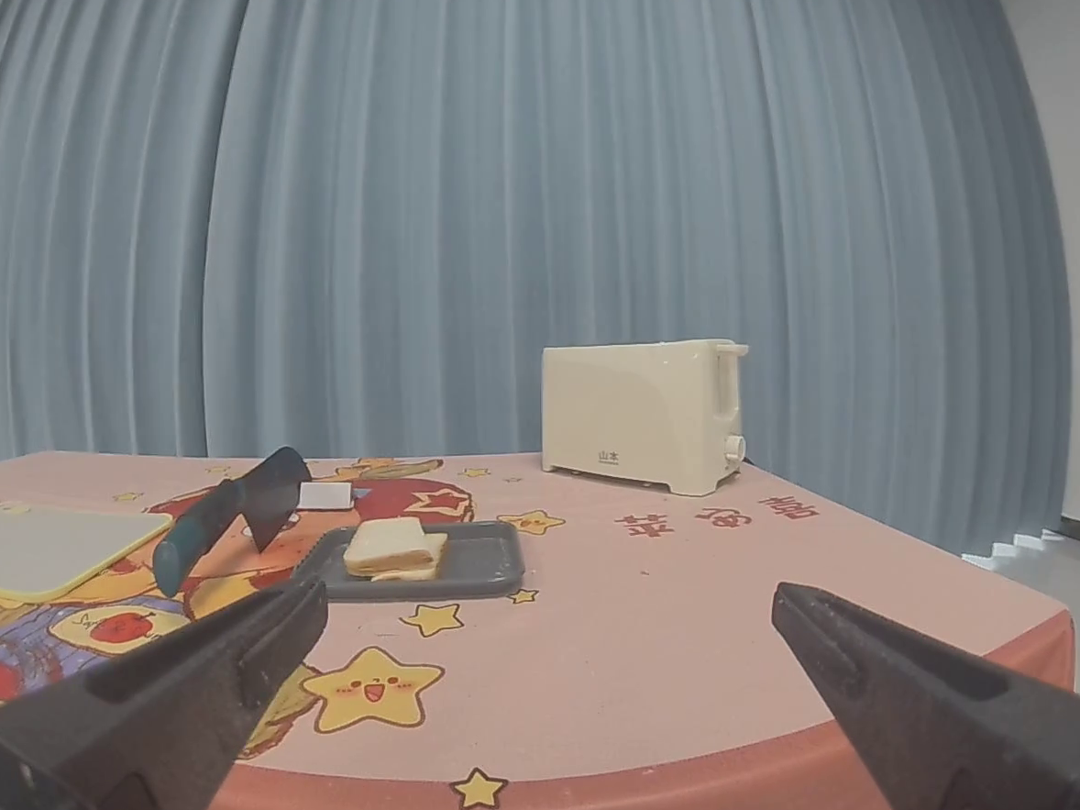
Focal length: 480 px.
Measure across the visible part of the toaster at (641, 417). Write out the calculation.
Physical span ≈ 23.5 cm
Endpoints: (542, 417), (742, 417)
Span in pixels = 742 - 542 = 200 px
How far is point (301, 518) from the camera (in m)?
0.417
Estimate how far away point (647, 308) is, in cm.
121.2
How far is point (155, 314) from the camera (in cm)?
107.2
